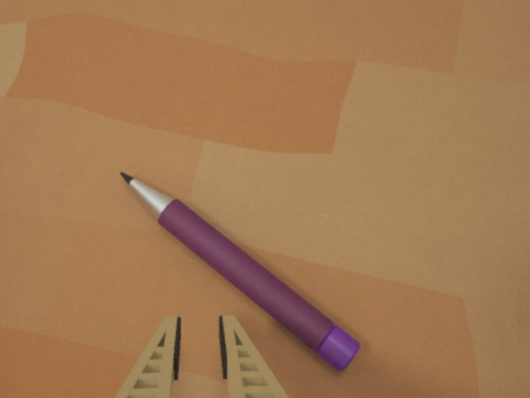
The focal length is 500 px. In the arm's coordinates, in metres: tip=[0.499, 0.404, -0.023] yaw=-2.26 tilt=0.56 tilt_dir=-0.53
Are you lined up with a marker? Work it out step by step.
Marker: at (250, 277)
Spot straight below the gripper: (208, 337)
Offset right in the image ≈ 0.018 m
Offset up in the image ≈ 0.020 m
Image right, in the arm's axes = (cos(yaw), sin(yaw)) = (cos(-2.26), sin(-2.26)) = (-0.636, -0.772)
Image up, in the arm's axes = (-sin(yaw), cos(yaw)) = (0.772, -0.636)
Move = offset right · image right + offset up · image up = 0.018 · (-0.636, -0.772) + 0.020 · (0.772, -0.636) = (0.004, -0.027) m
Target = tip + move = (0.499, 0.404) + (0.004, -0.027) = (0.503, 0.377) m
Length of the move = √(0.004² + (-0.027)²) = 0.027 m
Lined up (within 0.02 m)? 0.027 ≥ 0.02, so no
